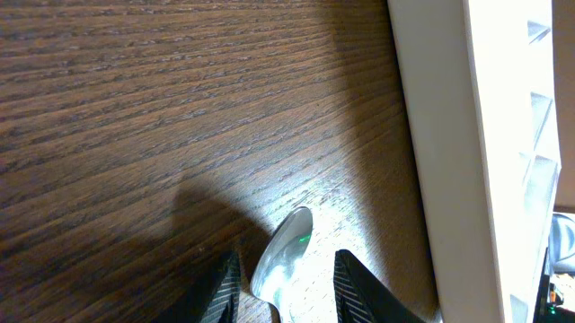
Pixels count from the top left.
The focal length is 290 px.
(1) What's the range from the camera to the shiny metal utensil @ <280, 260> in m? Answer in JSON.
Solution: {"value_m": 0.107}
